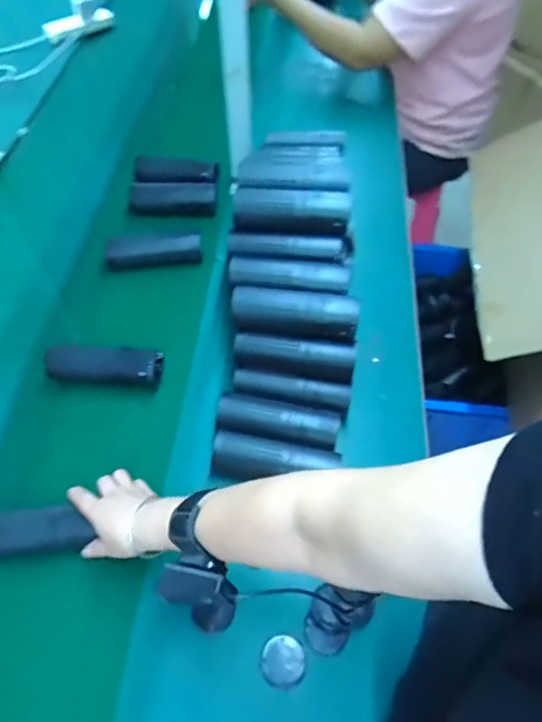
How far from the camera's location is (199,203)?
91.1 cm

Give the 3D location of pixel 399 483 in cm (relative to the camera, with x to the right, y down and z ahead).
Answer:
(8.4, 8.0, 32.2)

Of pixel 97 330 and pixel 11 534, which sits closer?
pixel 11 534

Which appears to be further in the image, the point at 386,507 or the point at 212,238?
the point at 212,238

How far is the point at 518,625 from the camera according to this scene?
22.8 centimetres

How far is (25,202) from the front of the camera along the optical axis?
97.5 centimetres

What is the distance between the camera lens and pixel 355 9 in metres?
1.445

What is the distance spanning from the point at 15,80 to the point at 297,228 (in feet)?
2.958

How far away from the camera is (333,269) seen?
677mm

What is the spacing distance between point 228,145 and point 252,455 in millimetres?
606

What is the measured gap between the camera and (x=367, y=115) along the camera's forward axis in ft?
3.765

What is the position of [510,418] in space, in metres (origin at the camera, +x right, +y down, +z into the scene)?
(0.551, 0.132, 1.136)

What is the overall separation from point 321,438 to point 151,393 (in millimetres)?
255

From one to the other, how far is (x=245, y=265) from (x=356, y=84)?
0.778 m

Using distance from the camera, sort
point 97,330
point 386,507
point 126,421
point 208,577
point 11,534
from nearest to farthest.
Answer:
1. point 386,507
2. point 208,577
3. point 11,534
4. point 126,421
5. point 97,330

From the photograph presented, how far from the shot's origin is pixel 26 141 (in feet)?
3.432

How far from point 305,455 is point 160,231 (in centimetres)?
51.1

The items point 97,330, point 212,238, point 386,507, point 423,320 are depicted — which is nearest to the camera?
point 386,507

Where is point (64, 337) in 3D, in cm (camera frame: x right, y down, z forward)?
(-34.0, -3.9, 80.7)

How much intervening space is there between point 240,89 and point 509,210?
1.953ft

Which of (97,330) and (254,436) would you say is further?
(97,330)

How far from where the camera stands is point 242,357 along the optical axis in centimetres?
67.4

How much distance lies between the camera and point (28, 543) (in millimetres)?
586
